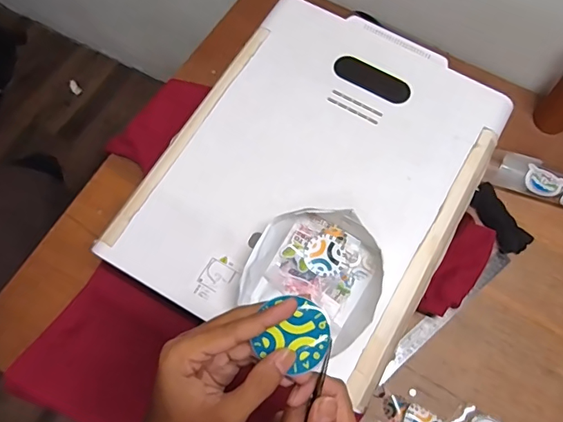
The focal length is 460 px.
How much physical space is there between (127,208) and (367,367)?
1.247 feet

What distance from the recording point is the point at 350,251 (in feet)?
1.958

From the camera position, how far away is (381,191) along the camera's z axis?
0.640m

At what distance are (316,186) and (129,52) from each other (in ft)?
5.300

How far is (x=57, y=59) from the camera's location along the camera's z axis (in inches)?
76.45

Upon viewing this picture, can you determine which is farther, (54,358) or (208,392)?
(54,358)

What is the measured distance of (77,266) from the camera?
31.44 inches

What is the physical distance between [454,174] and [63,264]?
0.640 meters

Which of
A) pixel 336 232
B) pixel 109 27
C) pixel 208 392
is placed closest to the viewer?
pixel 208 392

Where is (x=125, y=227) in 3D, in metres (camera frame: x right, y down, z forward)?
(-0.208, 0.022, 0.629)

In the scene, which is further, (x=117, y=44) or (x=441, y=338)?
(x=117, y=44)

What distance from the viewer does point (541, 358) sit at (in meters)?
0.714

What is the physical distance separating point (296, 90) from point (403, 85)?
0.162m

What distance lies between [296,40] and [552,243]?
55.1 cm

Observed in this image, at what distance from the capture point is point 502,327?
736 mm

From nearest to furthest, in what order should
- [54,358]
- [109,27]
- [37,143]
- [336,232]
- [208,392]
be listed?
[208,392] < [336,232] < [54,358] < [37,143] < [109,27]

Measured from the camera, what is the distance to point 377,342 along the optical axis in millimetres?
570

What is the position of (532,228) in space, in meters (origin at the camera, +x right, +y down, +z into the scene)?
(0.435, 0.030, 0.786)

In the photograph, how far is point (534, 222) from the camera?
2.593 ft

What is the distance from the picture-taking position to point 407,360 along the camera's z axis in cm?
71.7

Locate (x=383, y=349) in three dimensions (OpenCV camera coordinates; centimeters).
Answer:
(12.6, 17.2, 56.7)

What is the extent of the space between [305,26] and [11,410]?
1414 mm

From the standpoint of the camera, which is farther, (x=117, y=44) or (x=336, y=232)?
(x=117, y=44)
